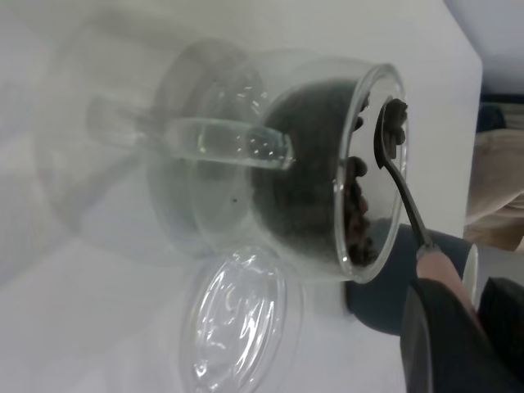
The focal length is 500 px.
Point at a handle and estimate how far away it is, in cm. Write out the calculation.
Position in the image: (117, 124)
Opposite edges: (87, 118), (292, 154)
Size in the image = sqrt((292 - 87)**2 + (154 - 118)**2) = 208 px
Actual size ~ 7.4 cm
Distance = focal length * actual size / size in the image = 500 * 7.4 / 208 = 17.8 cm
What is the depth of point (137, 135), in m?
0.20
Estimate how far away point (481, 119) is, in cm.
112.5
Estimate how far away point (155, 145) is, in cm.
20.7
